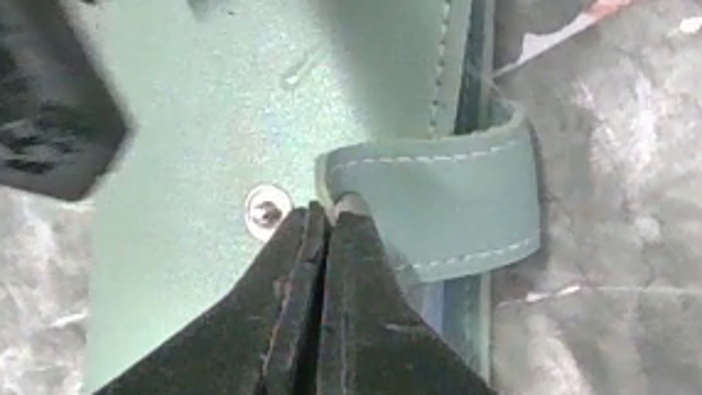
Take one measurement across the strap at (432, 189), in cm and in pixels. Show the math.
True span ~ 2.1 cm
Edge pixels: (421, 142), (453, 278)
Span in the image = sqrt((453 - 421)**2 + (278 - 142)**2) = 140 px
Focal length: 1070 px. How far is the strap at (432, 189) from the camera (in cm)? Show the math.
Distance = focal length * true span / span in the image = 1070 * 2.1 / 140 = 16.1 cm
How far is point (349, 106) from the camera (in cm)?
16.4
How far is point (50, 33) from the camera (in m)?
0.112
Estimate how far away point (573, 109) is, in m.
0.169
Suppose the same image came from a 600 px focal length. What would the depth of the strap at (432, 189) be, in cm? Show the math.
Distance = focal length * true span / span in the image = 600 * 2.1 / 140 = 9.0 cm
